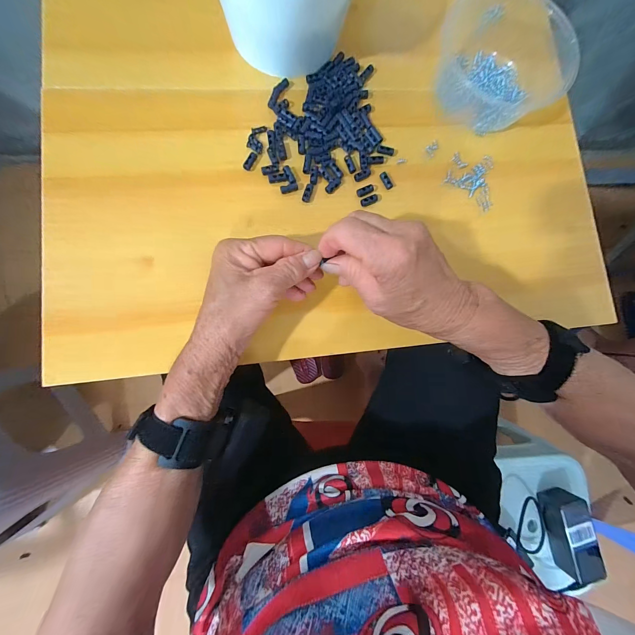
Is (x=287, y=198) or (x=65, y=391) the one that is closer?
(x=287, y=198)

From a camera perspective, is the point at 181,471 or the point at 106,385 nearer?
the point at 181,471

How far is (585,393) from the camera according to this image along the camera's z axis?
7.94 inches

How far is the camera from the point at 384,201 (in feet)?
0.995

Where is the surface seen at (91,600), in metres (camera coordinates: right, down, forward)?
(-0.140, 0.175, 0.173)

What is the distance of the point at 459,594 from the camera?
0.159 meters

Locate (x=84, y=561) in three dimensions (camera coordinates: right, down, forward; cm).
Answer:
(-14.9, 15.6, 17.9)

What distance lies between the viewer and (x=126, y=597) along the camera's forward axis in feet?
0.598

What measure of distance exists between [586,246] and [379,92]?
11.64 inches

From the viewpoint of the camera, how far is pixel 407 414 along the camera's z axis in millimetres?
375

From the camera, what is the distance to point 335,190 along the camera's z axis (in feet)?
0.979

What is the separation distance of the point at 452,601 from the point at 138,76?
0.640 meters

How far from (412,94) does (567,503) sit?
2.234 feet

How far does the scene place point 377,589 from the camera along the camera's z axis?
0.180m

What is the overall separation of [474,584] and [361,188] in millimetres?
326

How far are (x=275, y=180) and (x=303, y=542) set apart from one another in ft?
1.083

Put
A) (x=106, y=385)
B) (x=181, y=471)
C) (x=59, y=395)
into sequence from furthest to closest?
(x=106, y=385)
(x=59, y=395)
(x=181, y=471)

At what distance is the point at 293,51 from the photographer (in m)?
0.290

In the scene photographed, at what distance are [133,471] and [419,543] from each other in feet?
0.691

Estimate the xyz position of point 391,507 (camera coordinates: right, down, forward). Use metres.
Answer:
(0.065, 0.166, 0.245)

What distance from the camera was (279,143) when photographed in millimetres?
294

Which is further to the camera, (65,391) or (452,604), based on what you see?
(65,391)

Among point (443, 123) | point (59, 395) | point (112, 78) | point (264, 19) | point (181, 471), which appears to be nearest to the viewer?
point (181, 471)
